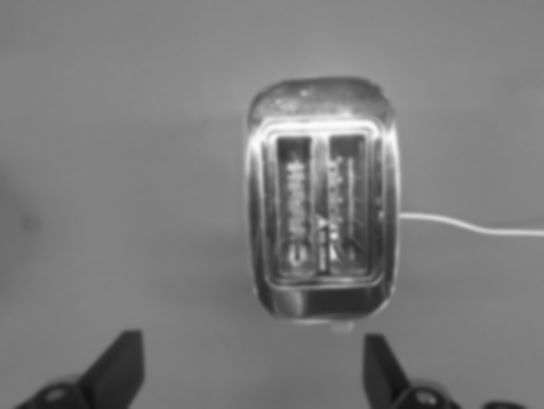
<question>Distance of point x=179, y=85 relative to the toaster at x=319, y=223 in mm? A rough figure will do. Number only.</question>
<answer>316</answer>
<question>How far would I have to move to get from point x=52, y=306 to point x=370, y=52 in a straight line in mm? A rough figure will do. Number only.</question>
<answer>616</answer>
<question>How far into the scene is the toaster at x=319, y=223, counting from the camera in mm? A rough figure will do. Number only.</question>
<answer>378</answer>
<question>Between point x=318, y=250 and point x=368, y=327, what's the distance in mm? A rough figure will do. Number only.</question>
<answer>259</answer>
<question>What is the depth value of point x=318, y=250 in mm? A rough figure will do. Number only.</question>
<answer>382</answer>
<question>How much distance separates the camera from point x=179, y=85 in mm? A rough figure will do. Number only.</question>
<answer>550</answer>
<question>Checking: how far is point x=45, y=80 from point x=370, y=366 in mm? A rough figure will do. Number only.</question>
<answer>612</answer>
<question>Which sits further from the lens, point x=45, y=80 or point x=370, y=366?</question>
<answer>point x=45, y=80</answer>
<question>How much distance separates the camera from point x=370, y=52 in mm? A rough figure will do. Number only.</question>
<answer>532</answer>
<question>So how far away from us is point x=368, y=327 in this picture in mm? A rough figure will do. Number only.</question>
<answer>572</answer>
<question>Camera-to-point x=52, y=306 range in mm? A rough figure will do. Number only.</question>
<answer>591</answer>
